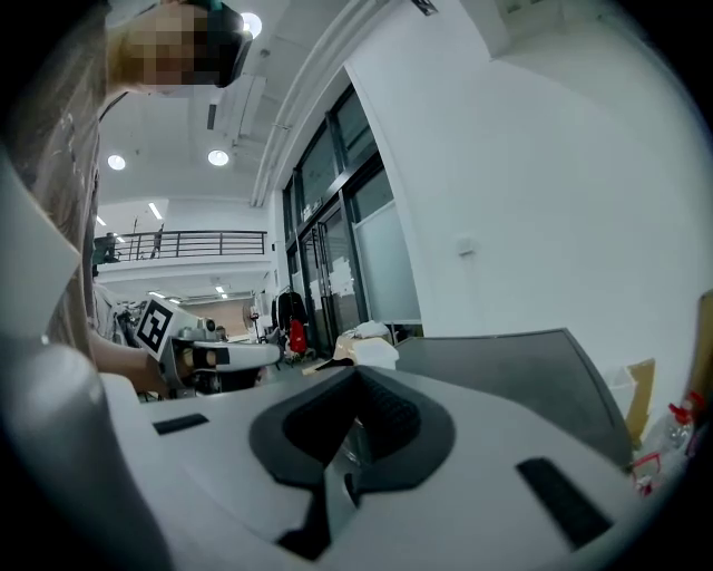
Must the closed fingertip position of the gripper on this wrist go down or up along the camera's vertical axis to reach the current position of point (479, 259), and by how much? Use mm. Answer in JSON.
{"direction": "up", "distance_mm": 184}

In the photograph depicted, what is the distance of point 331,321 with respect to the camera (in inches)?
101.96

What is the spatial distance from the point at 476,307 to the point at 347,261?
1.66m

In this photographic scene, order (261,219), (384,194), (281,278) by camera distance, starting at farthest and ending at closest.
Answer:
1. (261,219)
2. (281,278)
3. (384,194)

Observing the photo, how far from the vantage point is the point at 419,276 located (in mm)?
1062

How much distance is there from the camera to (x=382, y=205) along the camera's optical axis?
1.75 m

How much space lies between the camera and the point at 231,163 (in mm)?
3289

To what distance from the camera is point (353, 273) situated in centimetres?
205.6

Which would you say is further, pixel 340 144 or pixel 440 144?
pixel 340 144

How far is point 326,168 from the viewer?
102.48 inches

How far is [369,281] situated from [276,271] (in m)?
3.01

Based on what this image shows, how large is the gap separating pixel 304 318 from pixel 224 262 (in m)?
3.09

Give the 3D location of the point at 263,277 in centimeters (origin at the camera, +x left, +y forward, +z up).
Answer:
(304.1, 511.0, 22.4)

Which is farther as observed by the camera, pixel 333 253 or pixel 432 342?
pixel 333 253

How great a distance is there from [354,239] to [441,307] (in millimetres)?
1418

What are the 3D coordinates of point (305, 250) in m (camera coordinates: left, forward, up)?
(1.024, 3.310, 0.686)

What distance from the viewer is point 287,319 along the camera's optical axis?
299.3cm

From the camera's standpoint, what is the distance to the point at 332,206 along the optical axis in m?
2.38

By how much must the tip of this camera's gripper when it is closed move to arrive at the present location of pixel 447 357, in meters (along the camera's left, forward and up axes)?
(-0.275, 0.328, -0.163)

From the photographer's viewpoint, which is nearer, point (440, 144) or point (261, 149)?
point (440, 144)

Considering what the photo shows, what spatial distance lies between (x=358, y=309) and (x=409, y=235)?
3.974ft

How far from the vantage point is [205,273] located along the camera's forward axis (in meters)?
3.71

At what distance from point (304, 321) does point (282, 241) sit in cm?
226.1

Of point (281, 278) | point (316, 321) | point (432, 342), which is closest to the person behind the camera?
point (432, 342)

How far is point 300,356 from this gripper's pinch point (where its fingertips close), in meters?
3.25

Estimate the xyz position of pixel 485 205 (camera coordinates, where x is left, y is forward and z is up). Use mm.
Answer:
(-679, 707, 411)

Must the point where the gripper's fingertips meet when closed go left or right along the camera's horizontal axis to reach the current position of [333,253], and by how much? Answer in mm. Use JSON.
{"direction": "left", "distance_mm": 329}
